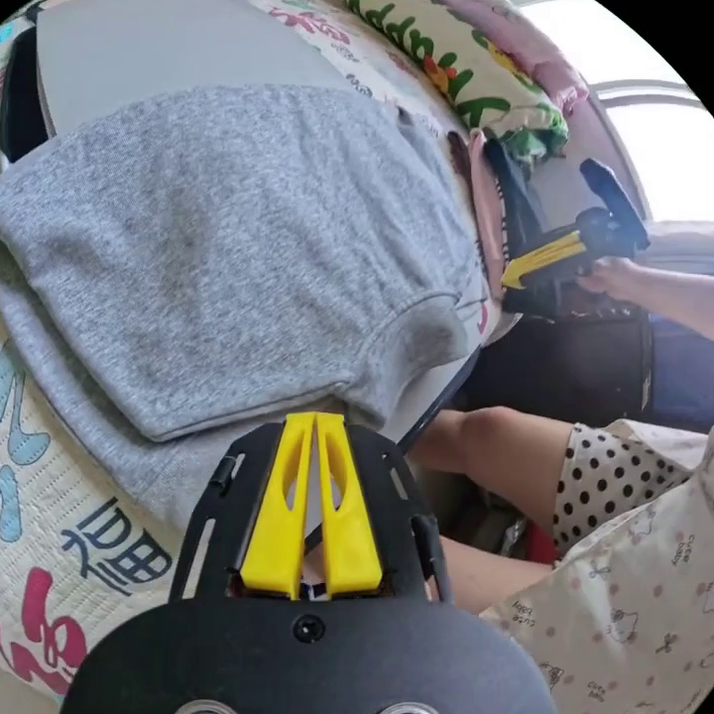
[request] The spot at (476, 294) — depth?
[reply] About 602 millimetres.
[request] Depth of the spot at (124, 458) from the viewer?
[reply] About 181 millimetres.
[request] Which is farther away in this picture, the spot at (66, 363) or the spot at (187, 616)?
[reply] The spot at (66, 363).
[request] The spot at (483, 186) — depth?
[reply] About 723 millimetres.
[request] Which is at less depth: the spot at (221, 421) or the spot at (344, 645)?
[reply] The spot at (344, 645).
